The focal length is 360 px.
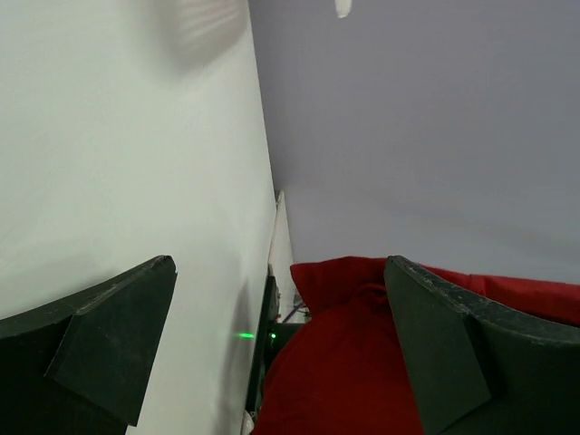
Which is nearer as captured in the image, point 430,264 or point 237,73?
point 237,73

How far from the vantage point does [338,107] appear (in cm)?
55.2

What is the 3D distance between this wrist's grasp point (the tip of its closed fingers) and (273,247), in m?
0.409

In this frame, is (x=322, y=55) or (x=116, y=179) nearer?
(x=116, y=179)

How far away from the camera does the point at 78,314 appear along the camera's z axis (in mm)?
83

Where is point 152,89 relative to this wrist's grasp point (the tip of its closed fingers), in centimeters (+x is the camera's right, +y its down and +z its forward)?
(-6.4, -8.3, 2.7)

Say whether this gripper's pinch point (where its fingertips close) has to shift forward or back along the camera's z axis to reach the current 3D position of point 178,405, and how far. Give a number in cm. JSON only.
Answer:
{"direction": "forward", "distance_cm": 6.1}

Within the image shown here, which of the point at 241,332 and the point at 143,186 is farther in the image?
the point at 241,332

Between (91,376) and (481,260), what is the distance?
31.24 inches

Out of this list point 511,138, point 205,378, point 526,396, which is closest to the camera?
point 526,396

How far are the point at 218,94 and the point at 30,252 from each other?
21.4 cm

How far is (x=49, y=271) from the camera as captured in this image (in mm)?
110

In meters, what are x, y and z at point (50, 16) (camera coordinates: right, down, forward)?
(-0.076, -0.065, 0.111)

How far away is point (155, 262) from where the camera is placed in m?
0.132

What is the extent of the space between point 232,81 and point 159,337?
259 mm

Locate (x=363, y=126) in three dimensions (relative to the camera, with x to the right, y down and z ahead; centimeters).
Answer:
(11.5, -15.5, 57.0)

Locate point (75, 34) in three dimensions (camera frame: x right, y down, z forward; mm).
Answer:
(-75, -65, 122)

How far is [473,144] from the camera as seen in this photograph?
574 millimetres

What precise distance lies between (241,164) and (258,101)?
0.461 feet

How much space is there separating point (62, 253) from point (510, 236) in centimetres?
76.6

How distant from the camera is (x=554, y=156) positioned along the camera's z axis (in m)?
0.577

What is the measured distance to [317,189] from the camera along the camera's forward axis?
25.90 inches

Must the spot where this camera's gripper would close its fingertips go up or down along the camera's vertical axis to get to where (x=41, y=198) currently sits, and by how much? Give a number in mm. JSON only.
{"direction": "up", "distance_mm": 24}

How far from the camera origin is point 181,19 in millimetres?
210

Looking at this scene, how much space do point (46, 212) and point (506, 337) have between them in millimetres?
127

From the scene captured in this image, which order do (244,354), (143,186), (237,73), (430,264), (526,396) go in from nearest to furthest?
(526,396) → (143,186) → (237,73) → (244,354) → (430,264)

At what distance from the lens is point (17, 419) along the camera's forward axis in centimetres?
6.8
